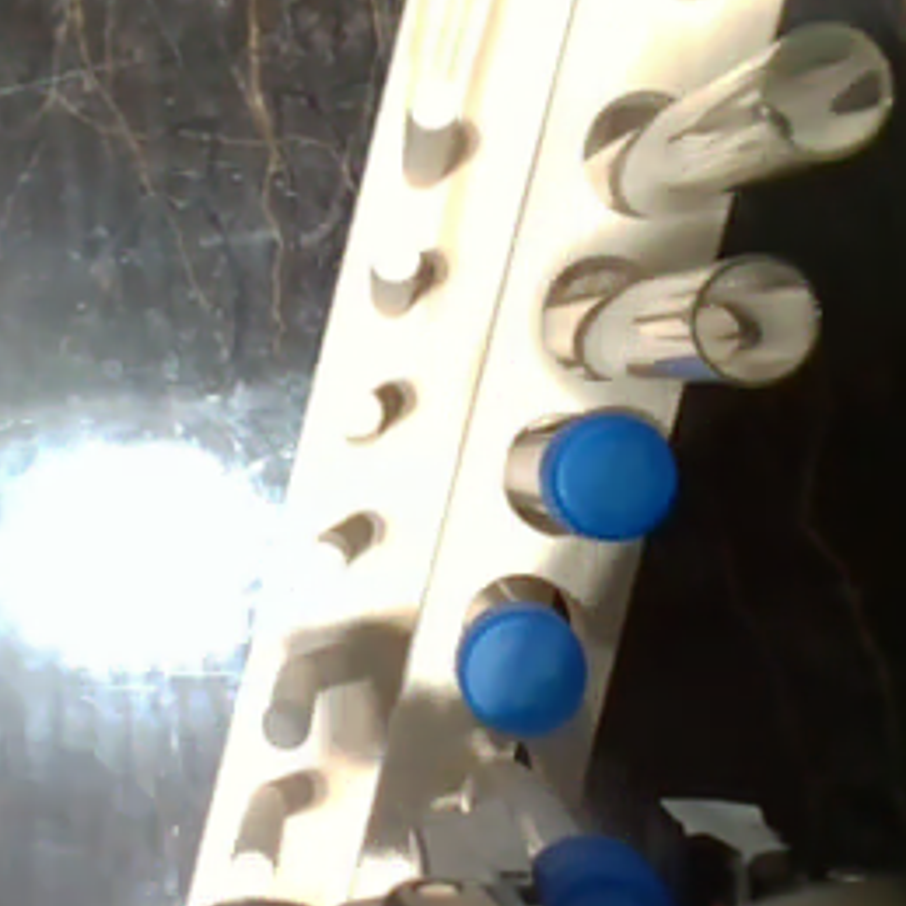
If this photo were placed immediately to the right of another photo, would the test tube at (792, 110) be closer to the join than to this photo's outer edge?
No.
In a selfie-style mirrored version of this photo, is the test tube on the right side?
No.
